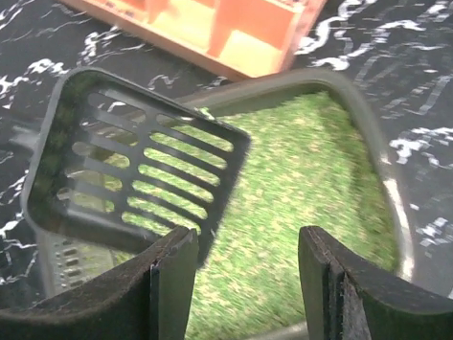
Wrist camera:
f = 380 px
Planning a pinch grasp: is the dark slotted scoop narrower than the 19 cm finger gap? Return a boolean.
True

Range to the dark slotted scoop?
23.4 cm

